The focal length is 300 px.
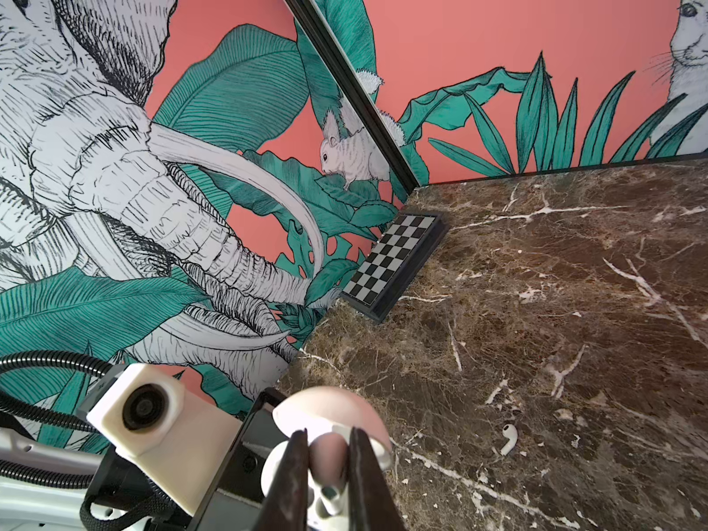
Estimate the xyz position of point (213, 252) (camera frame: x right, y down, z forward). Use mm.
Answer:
(-302, -24, 610)

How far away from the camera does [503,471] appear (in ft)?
1.115

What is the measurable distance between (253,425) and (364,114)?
0.756 metres

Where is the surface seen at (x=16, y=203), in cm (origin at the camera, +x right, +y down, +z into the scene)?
(-54.1, -9.4, 42.7)

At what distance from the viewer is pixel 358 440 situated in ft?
0.269

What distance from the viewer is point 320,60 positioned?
2.313ft

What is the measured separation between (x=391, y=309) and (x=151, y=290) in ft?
1.571

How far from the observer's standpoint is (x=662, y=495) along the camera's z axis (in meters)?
0.272

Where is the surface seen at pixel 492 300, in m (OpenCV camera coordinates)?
(0.213, 0.053, 0.487)

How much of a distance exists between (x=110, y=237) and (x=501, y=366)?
2.200ft

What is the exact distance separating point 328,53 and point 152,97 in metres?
0.390

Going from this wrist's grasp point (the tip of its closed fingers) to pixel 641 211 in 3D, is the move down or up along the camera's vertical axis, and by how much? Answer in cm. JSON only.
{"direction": "up", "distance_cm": 12.1}

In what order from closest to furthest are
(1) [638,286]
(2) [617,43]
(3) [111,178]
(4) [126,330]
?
(1) [638,286] → (2) [617,43] → (3) [111,178] → (4) [126,330]

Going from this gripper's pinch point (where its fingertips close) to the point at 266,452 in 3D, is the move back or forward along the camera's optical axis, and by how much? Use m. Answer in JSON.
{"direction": "forward", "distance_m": 0.063}

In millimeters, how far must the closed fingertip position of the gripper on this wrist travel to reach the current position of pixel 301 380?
577

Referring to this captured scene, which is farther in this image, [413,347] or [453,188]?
[453,188]

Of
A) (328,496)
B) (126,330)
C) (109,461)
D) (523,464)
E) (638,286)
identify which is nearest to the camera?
(328,496)

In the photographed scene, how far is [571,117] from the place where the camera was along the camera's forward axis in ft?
1.745

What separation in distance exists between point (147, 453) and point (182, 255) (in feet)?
1.691

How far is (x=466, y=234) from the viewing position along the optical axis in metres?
0.615

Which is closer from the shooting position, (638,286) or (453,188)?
(638,286)

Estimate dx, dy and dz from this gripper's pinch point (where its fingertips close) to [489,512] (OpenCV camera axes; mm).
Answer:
(153, 193, 232)

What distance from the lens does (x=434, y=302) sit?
1.808 ft

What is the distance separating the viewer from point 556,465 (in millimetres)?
320

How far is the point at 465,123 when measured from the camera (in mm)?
652

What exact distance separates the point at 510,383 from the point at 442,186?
1.629ft

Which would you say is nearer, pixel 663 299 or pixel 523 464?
pixel 523 464
